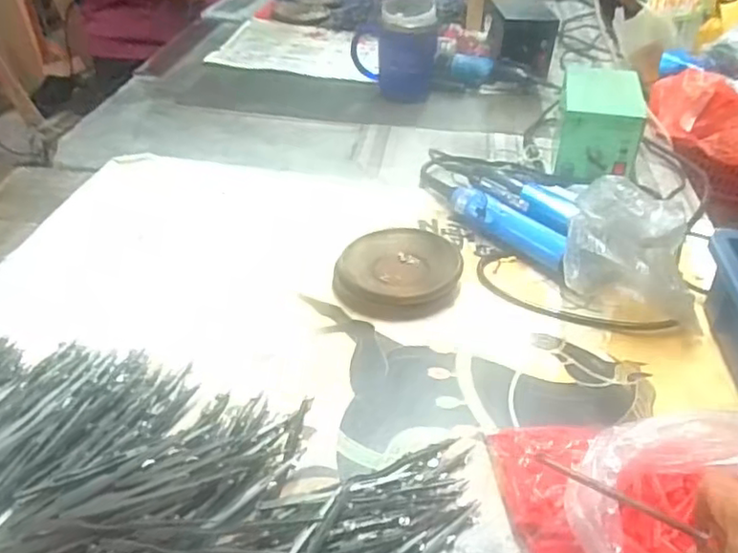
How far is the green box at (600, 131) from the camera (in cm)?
80.3
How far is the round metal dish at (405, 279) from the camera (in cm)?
62.2
